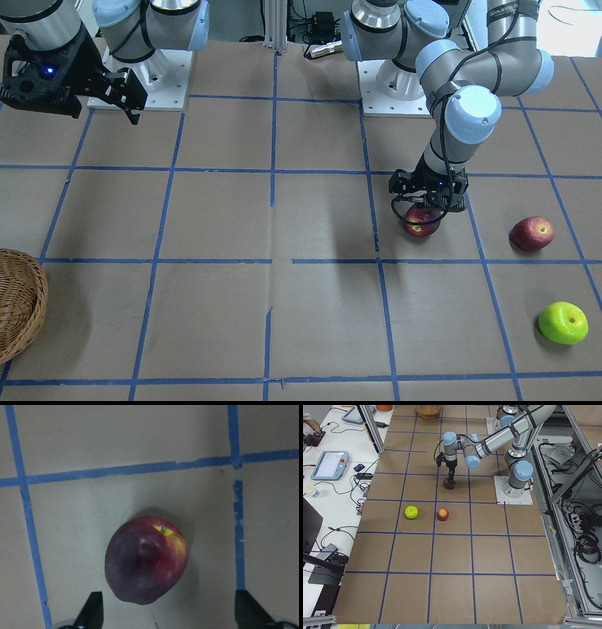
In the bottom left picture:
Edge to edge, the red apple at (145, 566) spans 9 cm.
